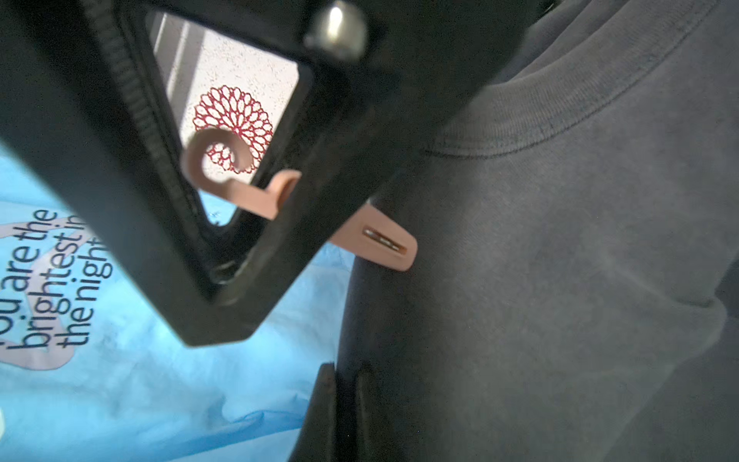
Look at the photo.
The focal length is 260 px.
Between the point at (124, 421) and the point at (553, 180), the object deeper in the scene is the point at (124, 421).
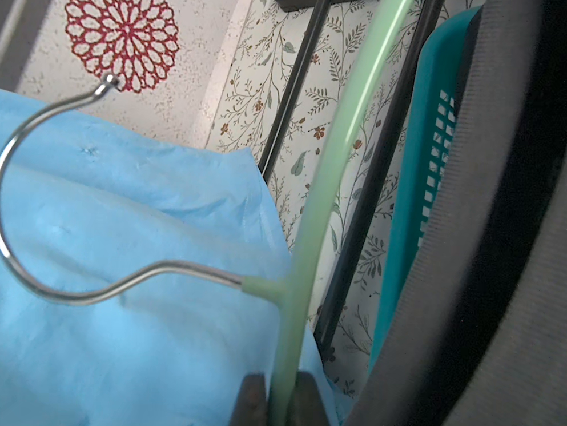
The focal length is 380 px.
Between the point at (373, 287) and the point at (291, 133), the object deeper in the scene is the point at (291, 133).
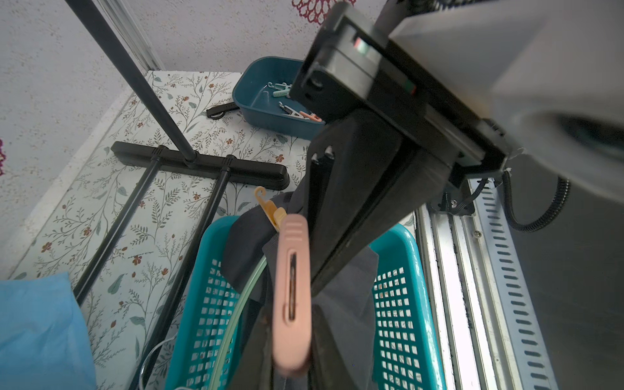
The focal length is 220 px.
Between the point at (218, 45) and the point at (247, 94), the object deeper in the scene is the point at (218, 45).
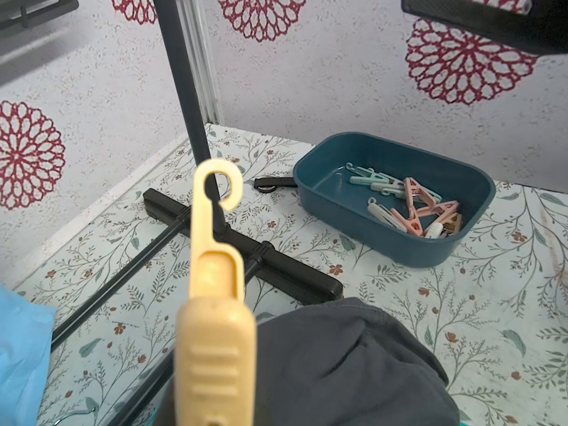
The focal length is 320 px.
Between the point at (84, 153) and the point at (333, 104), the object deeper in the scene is the point at (333, 104).
